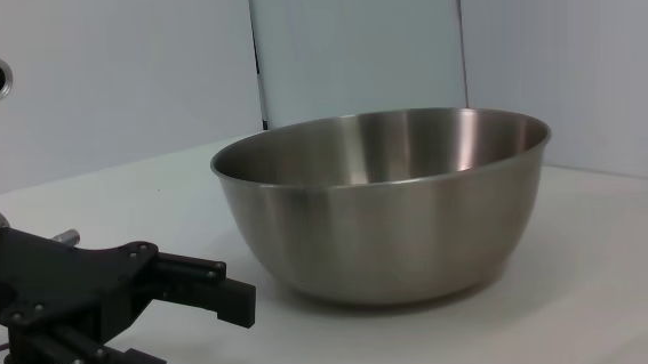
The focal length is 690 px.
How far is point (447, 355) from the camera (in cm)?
35.8
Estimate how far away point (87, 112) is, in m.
0.898
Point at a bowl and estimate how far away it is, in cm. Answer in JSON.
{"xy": [398, 207], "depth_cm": 37.1}
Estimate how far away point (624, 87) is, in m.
0.605
